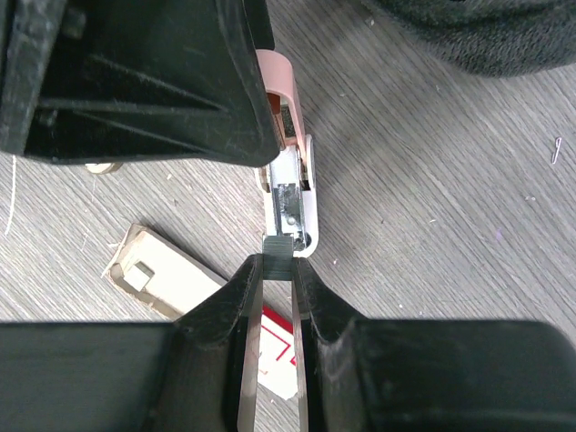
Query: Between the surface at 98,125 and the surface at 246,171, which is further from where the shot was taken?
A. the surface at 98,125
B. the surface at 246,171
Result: B
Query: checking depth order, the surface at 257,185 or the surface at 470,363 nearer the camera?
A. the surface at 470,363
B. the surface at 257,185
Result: A
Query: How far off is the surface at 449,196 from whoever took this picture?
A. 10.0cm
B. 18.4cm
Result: B
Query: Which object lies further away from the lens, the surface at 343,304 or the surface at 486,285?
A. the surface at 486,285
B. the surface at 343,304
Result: A
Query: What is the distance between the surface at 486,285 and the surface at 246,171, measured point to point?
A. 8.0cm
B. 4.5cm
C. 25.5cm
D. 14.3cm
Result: D
